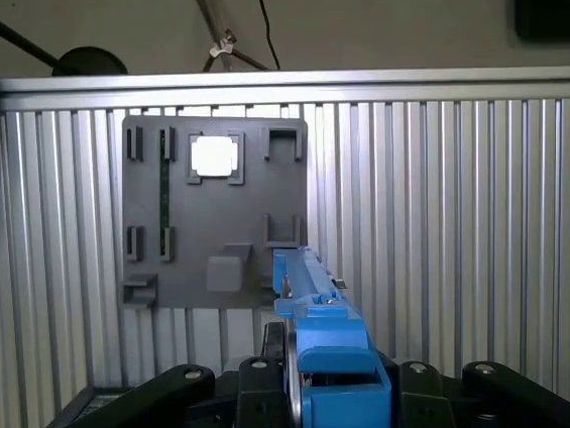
Of the pair the surface at (397,173) and the surface at (302,14), the one farther out is the surface at (302,14).
Of the pair the surface at (498,28) and the surface at (257,166), the one farther out is the surface at (498,28).
Of the pair the surface at (328,286) and the surface at (230,97), the one farther out is the surface at (230,97).
The depth of the surface at (77,42) is 1251 mm.
A string stretched from the surface at (257,166) to the surface at (230,97) would measure 84 mm.
In the real scene, the surface at (77,42) and the surface at (397,173) are separated by 1220 mm, point to point.
